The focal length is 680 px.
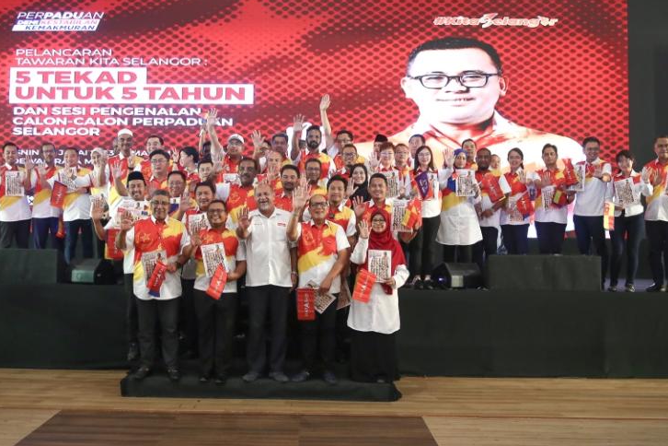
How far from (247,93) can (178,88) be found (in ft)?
3.20

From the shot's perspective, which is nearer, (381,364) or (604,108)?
(381,364)

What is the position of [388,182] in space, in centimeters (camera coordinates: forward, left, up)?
(633, -51, 37)

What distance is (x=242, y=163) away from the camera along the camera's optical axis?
18.7 feet

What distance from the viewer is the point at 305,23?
9537mm

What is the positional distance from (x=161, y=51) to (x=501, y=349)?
6205 millimetres

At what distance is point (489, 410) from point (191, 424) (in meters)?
2.16

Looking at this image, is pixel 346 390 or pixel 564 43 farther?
pixel 564 43

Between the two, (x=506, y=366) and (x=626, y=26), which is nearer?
(x=506, y=366)

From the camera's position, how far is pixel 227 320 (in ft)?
17.2

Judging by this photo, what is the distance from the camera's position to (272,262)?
205 inches

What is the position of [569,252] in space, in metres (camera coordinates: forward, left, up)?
(9.49, -3.25, -0.41)

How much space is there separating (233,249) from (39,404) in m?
1.81

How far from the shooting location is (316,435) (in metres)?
4.31

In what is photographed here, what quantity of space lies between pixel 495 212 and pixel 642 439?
3169 mm

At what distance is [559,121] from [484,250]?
3.07m

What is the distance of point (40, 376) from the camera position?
5910 mm

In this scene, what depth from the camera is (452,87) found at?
9.50 m

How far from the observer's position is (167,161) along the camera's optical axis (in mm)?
6303

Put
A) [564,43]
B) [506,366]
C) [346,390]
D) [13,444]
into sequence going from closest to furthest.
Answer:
[13,444] → [346,390] → [506,366] → [564,43]

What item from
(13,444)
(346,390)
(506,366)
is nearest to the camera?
(13,444)

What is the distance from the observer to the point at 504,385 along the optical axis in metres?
5.88

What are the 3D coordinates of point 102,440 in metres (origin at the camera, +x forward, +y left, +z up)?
(4.14, 1.41, -1.32)
